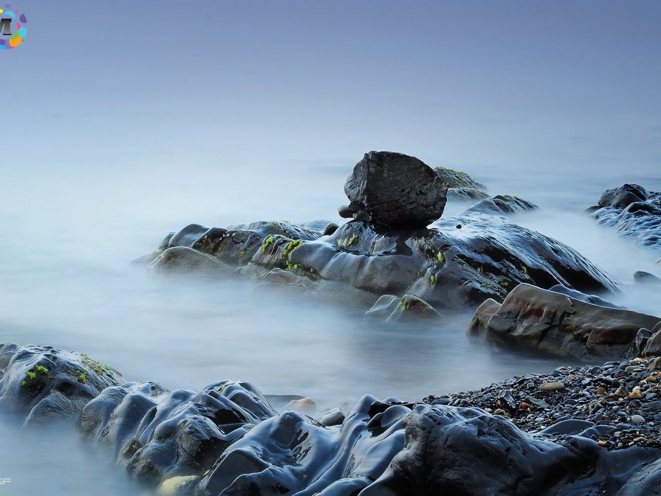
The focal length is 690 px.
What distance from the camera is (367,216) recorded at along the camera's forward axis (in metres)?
11.1

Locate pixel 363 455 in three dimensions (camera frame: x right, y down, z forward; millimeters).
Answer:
(188, 1194, 3990)

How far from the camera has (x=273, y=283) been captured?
437 inches

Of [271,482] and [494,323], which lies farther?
[494,323]

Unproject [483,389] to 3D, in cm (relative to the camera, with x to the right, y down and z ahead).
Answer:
(120, 111, 547)

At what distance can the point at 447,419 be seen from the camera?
142 inches

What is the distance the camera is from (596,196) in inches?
1038

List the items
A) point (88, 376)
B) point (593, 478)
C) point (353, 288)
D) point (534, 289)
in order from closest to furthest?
1. point (593, 478)
2. point (88, 376)
3. point (534, 289)
4. point (353, 288)

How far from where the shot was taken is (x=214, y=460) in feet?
14.7

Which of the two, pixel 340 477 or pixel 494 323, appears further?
pixel 494 323

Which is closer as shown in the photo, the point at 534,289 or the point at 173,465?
the point at 173,465

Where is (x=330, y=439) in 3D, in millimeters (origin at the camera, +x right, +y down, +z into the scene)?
(-4, 1207, 4361)

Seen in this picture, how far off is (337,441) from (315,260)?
6.75 metres

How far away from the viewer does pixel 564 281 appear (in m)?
10.7

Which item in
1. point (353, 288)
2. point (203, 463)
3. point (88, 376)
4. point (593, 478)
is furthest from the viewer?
point (353, 288)

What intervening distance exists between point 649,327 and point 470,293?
306 centimetres

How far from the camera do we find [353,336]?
351 inches

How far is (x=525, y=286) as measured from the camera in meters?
7.83

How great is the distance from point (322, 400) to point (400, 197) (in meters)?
4.70

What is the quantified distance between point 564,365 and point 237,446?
4.08 meters

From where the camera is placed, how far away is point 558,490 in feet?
11.3

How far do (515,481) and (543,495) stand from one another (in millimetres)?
144

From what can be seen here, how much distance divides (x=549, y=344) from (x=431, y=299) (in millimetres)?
2434
